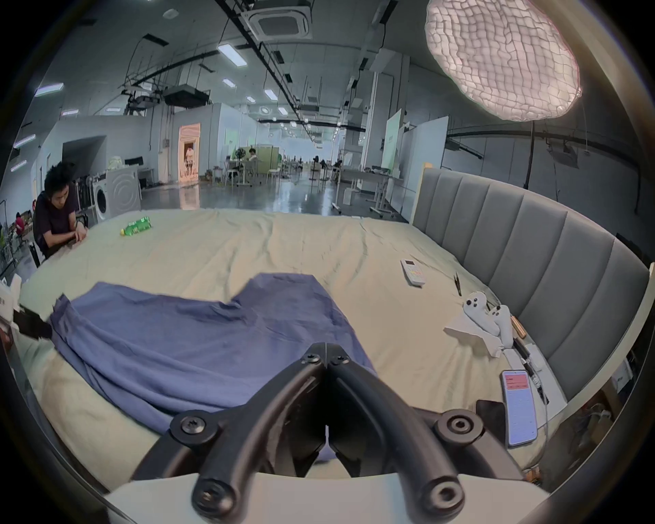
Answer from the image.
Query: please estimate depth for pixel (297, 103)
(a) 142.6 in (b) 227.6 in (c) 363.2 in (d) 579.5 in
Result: (b) 227.6 in
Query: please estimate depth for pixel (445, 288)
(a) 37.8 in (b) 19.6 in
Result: (b) 19.6 in
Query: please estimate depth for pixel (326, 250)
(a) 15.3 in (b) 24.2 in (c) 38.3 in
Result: (b) 24.2 in
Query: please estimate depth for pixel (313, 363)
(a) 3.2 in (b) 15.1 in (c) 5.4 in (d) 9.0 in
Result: (a) 3.2 in
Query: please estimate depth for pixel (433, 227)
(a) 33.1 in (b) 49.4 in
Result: (a) 33.1 in
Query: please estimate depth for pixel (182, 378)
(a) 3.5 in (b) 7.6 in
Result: (b) 7.6 in
